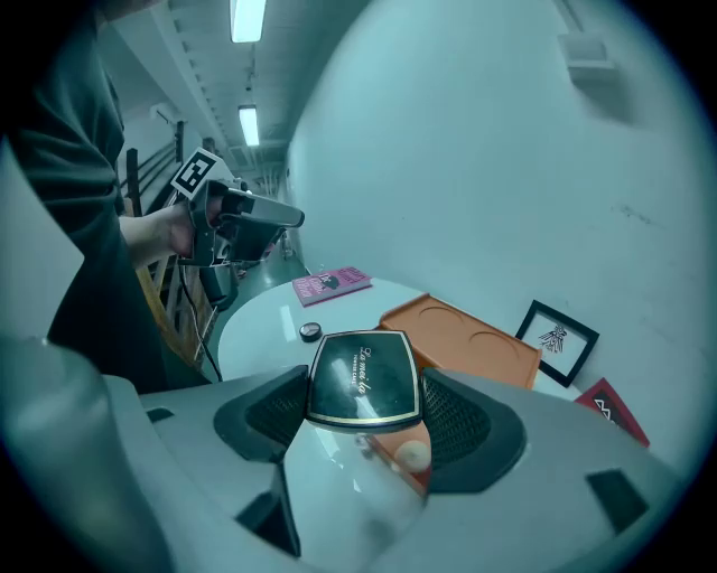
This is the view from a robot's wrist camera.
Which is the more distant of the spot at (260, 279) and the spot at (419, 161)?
spot at (260, 279)

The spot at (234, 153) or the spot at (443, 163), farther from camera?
spot at (234, 153)

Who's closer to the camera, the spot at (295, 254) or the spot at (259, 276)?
spot at (259, 276)

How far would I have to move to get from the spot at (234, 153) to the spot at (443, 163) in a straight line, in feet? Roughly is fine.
13

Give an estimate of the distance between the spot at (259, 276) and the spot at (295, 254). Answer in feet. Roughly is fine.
4

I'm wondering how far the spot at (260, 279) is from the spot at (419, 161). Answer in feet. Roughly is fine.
10

